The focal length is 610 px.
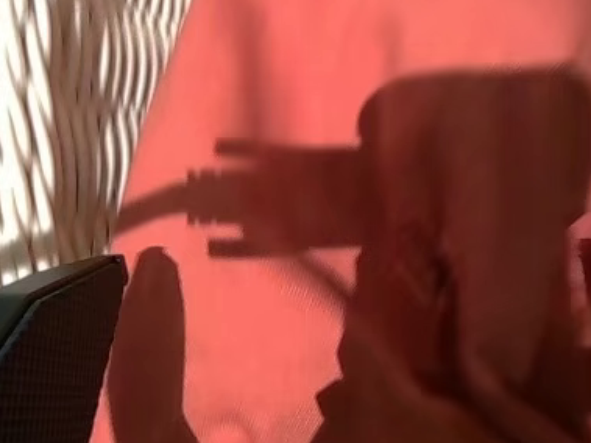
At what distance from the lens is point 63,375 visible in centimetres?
9.1

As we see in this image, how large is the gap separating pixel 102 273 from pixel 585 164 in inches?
3.71

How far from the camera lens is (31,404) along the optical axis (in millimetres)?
83

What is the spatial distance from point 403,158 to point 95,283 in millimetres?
63

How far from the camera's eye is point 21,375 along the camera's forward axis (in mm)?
81

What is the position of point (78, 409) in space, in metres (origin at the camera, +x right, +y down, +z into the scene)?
(-0.033, 0.029, 0.095)

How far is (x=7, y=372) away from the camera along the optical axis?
78mm

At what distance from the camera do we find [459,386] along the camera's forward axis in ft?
0.402

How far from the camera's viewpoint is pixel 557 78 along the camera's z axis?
11.9cm

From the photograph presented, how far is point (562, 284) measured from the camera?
123 mm

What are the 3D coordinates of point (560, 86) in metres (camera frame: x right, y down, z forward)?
(0.053, -0.027, 0.119)

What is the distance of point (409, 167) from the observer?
0.123m

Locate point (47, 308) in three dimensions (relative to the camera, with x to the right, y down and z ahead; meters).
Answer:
(-0.035, 0.012, 0.088)

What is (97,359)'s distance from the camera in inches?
3.97
